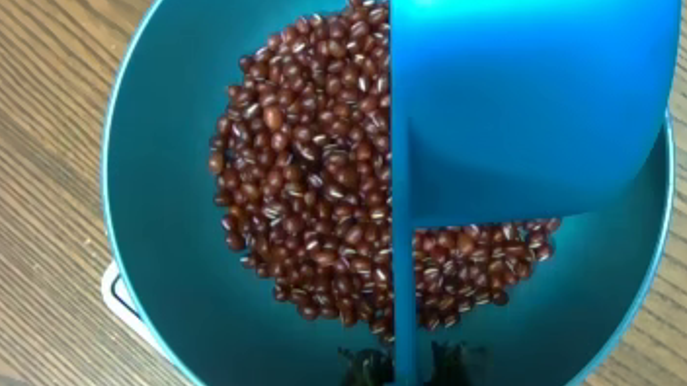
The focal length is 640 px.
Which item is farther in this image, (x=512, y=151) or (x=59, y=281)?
(x=59, y=281)

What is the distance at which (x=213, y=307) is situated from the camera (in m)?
0.222

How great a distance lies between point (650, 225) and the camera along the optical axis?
0.170 m

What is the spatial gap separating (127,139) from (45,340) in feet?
0.524

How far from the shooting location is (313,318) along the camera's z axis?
0.240m

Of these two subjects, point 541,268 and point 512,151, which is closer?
point 512,151

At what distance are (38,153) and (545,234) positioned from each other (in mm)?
239

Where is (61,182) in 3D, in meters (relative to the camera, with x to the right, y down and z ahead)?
(-0.131, -0.006, 0.317)

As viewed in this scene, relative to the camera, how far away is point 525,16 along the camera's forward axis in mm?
88

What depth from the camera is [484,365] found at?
0.690 ft

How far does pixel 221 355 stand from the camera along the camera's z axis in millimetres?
209

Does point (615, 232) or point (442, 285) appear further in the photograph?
point (442, 285)

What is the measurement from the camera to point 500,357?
0.690 ft

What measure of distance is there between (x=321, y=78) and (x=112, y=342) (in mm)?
167

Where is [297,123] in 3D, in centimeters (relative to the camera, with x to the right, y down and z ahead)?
(-1.6, -2.5, 23.3)

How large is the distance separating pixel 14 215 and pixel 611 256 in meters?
0.272

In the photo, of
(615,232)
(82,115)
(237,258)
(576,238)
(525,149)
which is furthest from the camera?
(82,115)

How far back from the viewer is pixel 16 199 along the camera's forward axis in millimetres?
322

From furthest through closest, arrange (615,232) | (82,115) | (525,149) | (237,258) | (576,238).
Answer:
(82,115) > (237,258) > (576,238) > (615,232) > (525,149)

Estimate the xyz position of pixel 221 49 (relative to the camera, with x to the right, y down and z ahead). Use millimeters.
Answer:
(-42, -51, 228)

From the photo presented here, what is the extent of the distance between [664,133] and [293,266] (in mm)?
136

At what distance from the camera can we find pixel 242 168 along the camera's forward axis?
237 millimetres

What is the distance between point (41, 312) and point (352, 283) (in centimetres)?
16.9
